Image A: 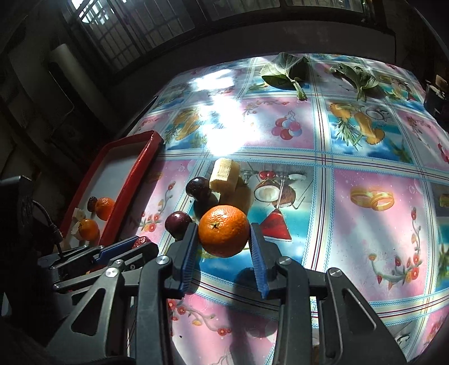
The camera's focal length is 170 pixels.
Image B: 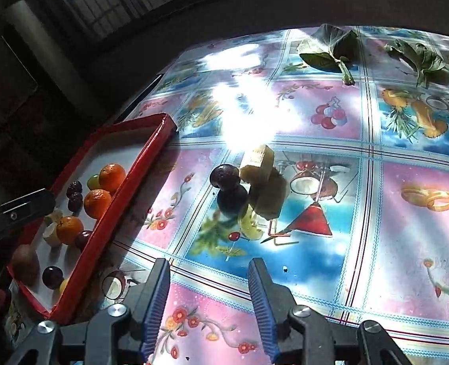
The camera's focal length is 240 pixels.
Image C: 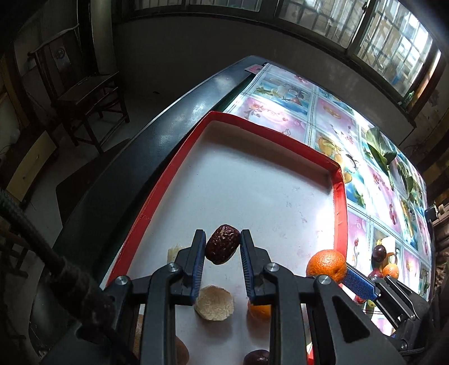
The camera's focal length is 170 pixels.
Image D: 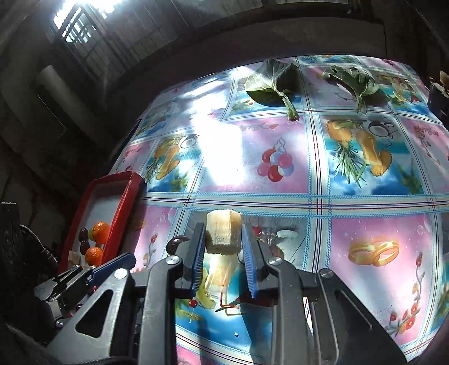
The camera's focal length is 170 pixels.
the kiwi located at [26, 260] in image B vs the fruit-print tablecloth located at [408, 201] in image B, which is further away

kiwi

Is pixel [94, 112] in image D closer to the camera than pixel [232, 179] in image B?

no

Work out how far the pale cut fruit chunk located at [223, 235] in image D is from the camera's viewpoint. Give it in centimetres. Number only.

11.7

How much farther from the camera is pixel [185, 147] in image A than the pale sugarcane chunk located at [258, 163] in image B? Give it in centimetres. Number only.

5.7

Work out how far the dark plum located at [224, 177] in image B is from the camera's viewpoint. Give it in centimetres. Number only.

20.9

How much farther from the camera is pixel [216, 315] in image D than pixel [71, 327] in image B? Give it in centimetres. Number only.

5.6

